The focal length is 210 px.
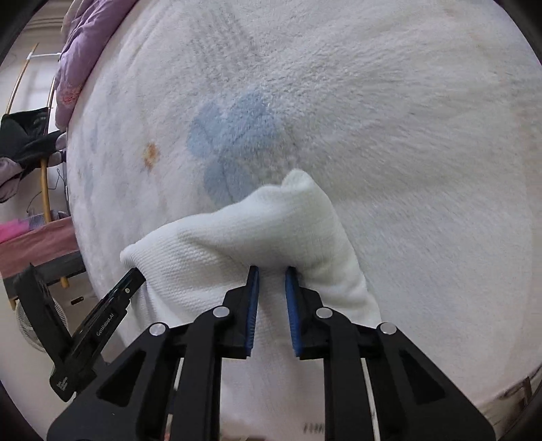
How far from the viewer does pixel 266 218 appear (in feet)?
0.32

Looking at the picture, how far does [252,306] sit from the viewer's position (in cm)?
8.5

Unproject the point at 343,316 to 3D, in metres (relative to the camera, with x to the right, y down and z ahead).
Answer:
(0.028, 0.035, 0.071)

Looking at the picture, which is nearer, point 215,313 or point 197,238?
point 215,313

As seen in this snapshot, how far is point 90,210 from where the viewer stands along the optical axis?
0.26 metres

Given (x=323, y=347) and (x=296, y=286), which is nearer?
(x=323, y=347)

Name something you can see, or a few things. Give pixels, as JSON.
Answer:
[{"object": "fan", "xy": [28, 327]}, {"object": "blanket", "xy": [407, 136]}, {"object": "purple quilt", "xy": [81, 51]}]

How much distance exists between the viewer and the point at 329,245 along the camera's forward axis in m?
0.10

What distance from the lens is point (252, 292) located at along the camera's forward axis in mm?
93

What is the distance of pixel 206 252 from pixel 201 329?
0.189 ft

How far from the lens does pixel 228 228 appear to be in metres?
0.11

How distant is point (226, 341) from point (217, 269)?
0.06m

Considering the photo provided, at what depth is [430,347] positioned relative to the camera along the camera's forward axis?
81 millimetres

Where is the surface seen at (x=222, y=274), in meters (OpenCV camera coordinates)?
(-0.029, 0.030, 0.120)

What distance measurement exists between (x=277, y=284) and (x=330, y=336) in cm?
5.0

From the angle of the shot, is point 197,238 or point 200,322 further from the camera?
point 197,238

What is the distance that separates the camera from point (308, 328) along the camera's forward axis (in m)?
0.07

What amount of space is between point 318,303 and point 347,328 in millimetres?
19
